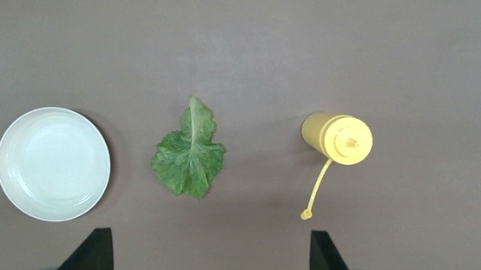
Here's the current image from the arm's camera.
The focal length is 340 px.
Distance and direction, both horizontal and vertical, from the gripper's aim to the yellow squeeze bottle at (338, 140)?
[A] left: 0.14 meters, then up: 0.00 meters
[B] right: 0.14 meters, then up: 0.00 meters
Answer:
[B] right: 0.14 meters, then up: 0.00 meters
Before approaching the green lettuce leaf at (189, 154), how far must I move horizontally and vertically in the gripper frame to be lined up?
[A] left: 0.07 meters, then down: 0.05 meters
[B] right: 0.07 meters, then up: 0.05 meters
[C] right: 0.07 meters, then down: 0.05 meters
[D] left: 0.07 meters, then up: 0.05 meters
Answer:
[A] left: 0.07 meters, then down: 0.05 meters
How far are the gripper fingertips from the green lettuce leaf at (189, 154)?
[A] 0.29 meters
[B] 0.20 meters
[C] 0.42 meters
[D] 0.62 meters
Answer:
[C] 0.42 meters
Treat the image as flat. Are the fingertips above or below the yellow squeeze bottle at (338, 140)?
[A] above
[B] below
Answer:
[B] below
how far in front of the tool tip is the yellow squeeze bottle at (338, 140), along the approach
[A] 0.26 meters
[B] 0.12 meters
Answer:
[A] 0.26 meters
